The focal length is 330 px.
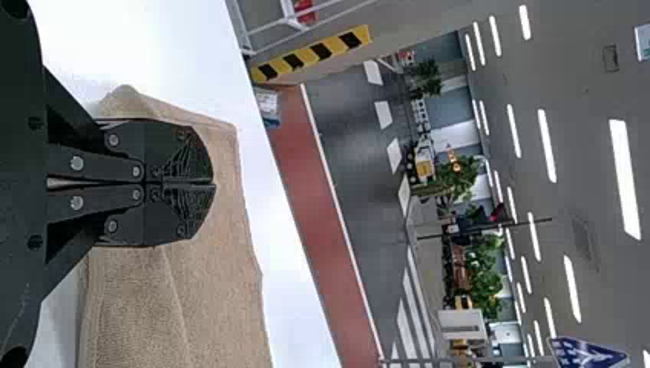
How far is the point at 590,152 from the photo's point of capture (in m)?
4.056

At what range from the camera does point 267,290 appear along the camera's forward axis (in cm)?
44.1

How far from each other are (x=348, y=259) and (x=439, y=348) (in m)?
5.053

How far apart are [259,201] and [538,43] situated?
5997 mm

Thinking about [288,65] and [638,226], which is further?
[638,226]

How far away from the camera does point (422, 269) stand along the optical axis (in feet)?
23.641

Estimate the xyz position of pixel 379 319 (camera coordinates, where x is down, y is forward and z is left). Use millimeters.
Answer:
(1537, 3708, -607)

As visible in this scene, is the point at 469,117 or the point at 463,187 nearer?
the point at 463,187

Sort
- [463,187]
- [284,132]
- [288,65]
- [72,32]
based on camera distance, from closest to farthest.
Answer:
1. [72,32]
2. [288,65]
3. [284,132]
4. [463,187]

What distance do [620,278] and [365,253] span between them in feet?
10.479

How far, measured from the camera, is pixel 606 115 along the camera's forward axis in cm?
346.3

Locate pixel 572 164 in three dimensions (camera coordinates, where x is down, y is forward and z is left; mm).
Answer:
(-256, 4741, -3567)

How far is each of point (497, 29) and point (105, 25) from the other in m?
8.684

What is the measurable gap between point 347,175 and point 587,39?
9.603 ft

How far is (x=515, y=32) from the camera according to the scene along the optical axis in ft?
19.702

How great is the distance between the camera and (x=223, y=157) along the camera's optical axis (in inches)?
15.36

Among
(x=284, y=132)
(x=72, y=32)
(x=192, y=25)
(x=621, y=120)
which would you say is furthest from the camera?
(x=621, y=120)

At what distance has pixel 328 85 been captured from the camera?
3.885 meters

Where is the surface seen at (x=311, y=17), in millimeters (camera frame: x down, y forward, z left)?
(-906, 1814, 73)

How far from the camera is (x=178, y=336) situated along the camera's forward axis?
26.6 cm

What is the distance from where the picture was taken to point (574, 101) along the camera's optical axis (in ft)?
13.734

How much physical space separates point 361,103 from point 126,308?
5.278m

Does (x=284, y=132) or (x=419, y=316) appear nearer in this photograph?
(x=284, y=132)
